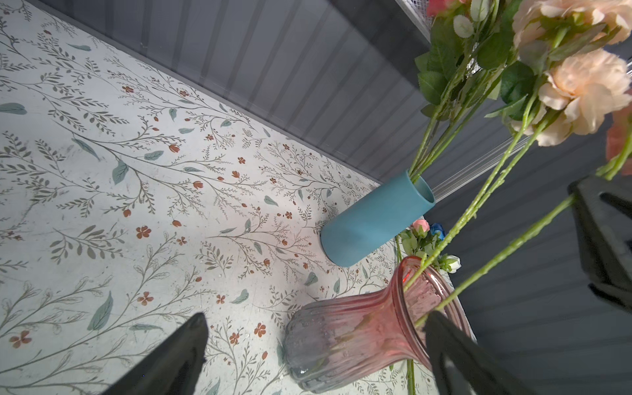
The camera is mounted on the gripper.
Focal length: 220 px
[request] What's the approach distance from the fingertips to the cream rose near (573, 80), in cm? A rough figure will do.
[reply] 14 centimeters.
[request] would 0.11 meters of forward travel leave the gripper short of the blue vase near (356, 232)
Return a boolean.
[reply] True
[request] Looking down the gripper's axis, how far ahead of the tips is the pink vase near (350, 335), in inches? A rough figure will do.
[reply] That'd be 4 inches.
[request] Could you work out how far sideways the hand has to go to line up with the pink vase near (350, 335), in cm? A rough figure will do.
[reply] 4 centimeters right, approximately.
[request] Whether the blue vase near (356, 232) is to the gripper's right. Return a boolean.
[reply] True
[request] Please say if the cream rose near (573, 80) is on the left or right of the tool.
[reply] The answer is right.
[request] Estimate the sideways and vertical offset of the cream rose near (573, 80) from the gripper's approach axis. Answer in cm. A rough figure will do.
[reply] Move 21 centimeters right and 9 centimeters up.
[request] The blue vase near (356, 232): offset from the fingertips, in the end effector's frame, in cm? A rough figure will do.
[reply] Shift 7 centimeters right, 15 centimeters down and 27 centimeters forward.
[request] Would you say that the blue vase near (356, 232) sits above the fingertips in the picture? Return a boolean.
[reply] True.
